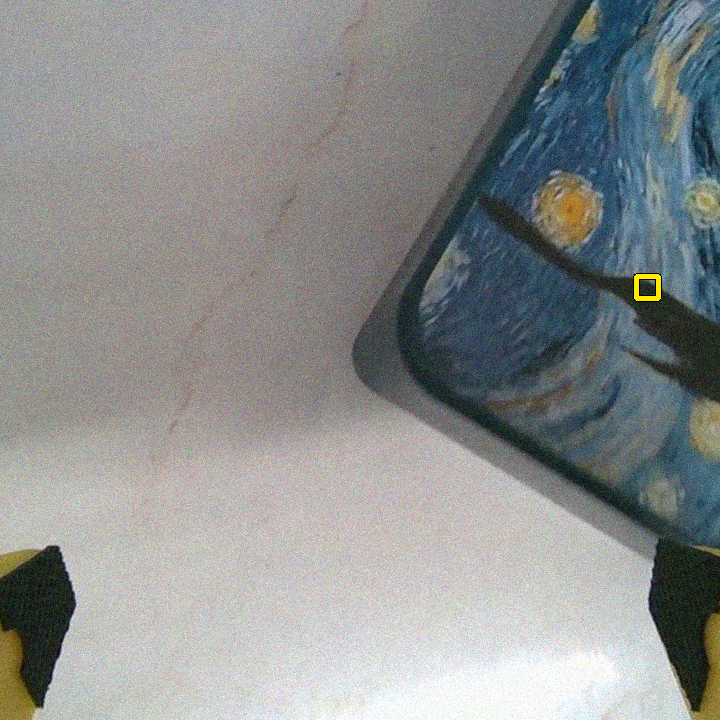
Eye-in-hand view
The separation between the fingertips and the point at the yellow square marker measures 70 millimeters.
